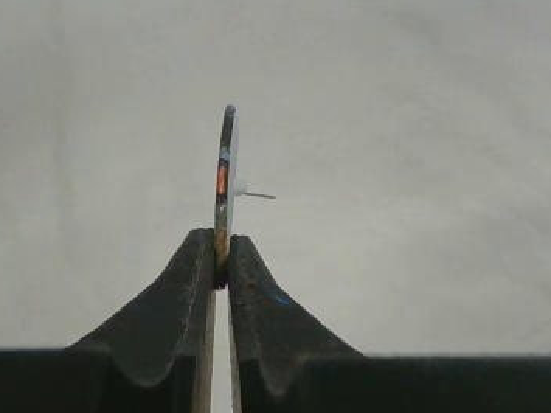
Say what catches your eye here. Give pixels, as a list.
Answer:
- brooch (225, 170)

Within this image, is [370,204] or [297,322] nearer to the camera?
[297,322]

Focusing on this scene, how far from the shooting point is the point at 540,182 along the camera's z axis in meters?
0.385

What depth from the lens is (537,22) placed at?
378 millimetres

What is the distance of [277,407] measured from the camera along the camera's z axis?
4.6 cm

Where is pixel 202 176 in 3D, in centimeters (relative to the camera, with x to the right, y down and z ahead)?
(-4.2, -1.7, 34.6)

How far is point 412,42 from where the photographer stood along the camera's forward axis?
365mm

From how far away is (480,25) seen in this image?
0.372 meters

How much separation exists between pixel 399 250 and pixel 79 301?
0.188 m

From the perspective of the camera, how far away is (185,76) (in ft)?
1.118

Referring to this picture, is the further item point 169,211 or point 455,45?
point 455,45

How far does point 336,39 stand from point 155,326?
0.975 feet

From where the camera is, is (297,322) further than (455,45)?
No

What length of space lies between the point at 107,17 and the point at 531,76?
256mm

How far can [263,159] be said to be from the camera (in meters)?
0.352

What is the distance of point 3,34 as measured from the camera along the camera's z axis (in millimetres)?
320

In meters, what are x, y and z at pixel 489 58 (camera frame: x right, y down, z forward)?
(0.129, -0.090, 0.375)

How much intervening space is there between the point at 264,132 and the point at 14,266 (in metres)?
0.159
